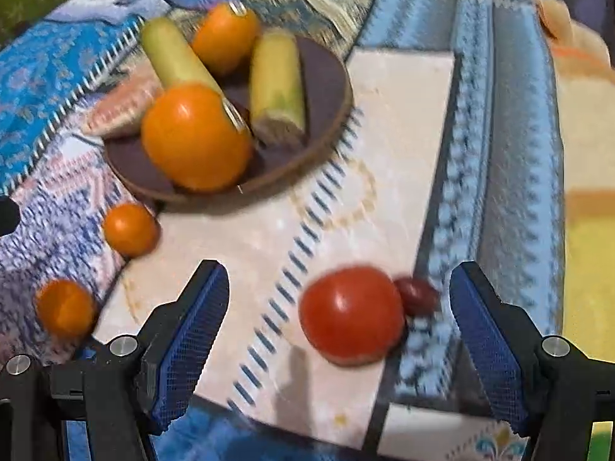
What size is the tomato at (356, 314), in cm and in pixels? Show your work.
Actual size ≈ 4.7 cm
Opposite edges: (307, 340), (400, 293)
Apparent size = √((400 − 307)² + (340 − 293)²) = 104 px
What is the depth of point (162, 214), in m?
0.24
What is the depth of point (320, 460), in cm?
14.5
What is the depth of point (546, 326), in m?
0.17
